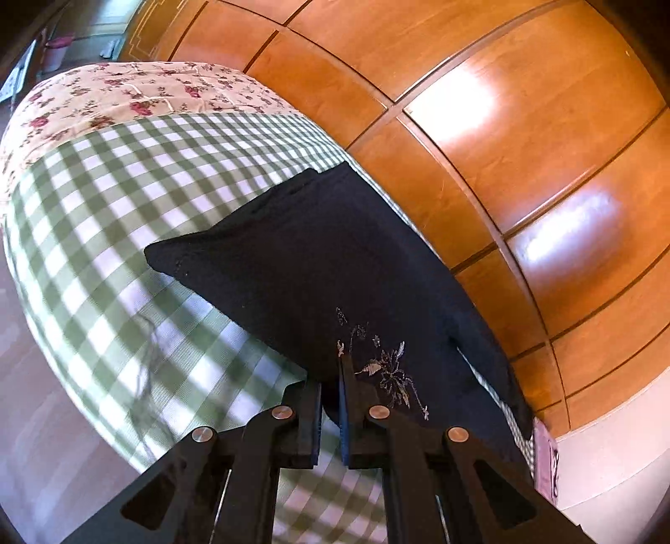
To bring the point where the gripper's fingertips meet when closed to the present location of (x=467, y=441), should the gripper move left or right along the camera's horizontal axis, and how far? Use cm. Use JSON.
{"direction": "right", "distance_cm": 4.1}

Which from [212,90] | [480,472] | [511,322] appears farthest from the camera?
[511,322]

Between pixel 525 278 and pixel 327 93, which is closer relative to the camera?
pixel 327 93

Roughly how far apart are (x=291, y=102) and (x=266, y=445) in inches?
24.25

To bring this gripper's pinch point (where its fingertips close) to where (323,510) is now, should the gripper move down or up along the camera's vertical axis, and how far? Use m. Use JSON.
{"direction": "down", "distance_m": 0.089}

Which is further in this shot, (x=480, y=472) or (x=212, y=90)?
(x=212, y=90)

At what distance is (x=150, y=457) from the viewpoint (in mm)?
72

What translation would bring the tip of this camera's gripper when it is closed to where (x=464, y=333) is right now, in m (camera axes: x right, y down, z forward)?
(0.168, 0.018, 0.166)

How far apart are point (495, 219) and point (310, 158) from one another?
41.3cm

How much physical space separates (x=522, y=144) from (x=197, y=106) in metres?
0.571

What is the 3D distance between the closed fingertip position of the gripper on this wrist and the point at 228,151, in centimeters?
20.4

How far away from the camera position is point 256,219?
176mm

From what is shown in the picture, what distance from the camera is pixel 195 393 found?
10.3cm

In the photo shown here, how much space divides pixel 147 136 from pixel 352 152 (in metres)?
0.441

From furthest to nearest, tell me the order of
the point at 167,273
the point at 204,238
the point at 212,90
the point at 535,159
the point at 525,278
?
the point at 525,278
the point at 535,159
the point at 212,90
the point at 204,238
the point at 167,273

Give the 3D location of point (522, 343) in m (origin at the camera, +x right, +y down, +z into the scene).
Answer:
(0.562, 0.154, 0.604)

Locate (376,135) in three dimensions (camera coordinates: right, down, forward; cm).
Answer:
(9.3, -32.2, 46.4)

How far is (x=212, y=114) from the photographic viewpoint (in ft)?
0.726

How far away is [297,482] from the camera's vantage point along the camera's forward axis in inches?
4.37

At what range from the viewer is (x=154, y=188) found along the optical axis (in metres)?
0.130

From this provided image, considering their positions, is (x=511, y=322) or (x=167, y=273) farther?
(x=511, y=322)

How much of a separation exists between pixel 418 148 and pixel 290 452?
54.8cm

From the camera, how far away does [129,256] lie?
105 mm

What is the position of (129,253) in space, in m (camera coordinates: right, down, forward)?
(-0.106, -0.020, 0.106)

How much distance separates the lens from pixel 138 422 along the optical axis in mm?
77

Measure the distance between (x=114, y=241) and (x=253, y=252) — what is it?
8.6 cm

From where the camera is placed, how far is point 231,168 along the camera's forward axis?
0.635 feet
